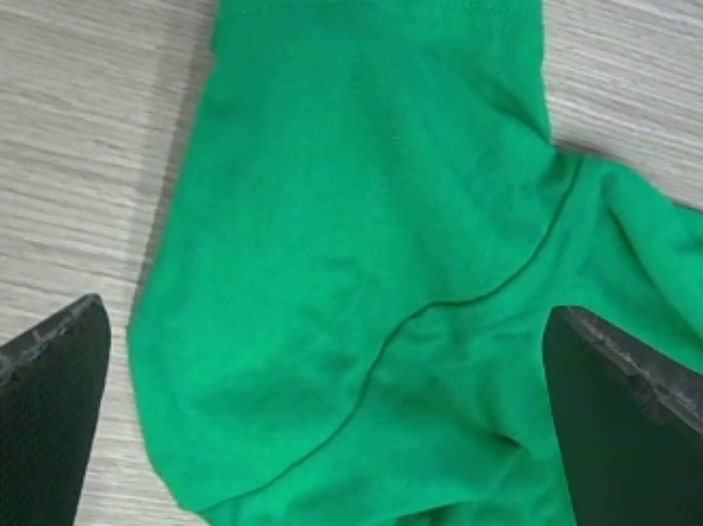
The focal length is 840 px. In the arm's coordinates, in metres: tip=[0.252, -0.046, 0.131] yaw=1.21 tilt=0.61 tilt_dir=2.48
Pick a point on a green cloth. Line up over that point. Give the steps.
Green cloth: at (381, 227)
Where the gripper would land: (264, 173)
Gap right in the image ~ 0.036 m
Gap up in the image ~ -0.019 m
Image right, in the arm's axes = (cos(yaw), sin(yaw)) = (cos(1.21), sin(1.21)) = (0.353, 0.936)
Image up, in the arm's axes = (-sin(yaw), cos(yaw)) = (-0.936, 0.353)
Move = gap right * image right + gap up * image up = 0.036 * (0.353, 0.936) + (-0.019) * (-0.936, 0.353) = (0.030, 0.027) m
Goal = tip + move = (0.252, -0.046) + (0.030, 0.027) = (0.282, -0.019) m
Distance to move = sqrt(0.030**2 + 0.027**2) = 0.040 m
Lined up already (within 0.02 m)? 0.040 >= 0.02, so no
